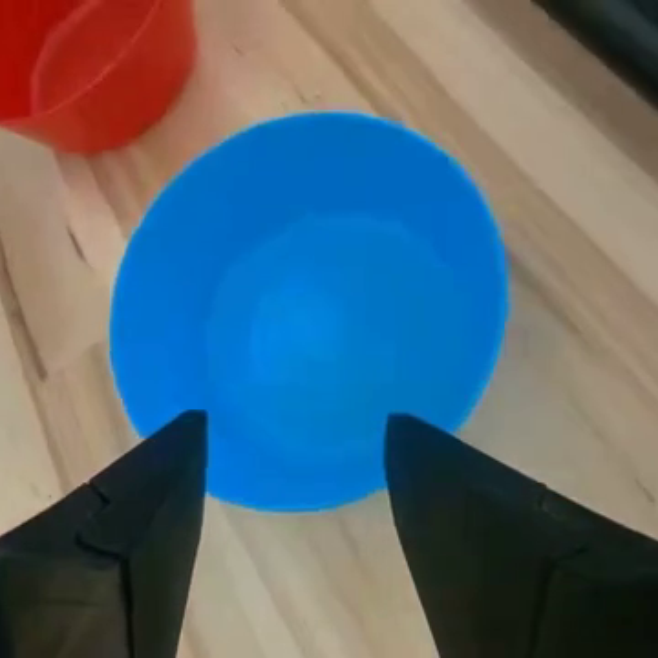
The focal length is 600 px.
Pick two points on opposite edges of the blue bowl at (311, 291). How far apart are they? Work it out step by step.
Physical span ≈ 11.3 cm
Opposite edges: (147, 434), (471, 180)
Apparent span = √((471 - 147)² + (434 - 180)²) = 412 px
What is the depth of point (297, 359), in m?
0.20
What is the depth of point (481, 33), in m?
0.20
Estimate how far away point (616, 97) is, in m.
0.18
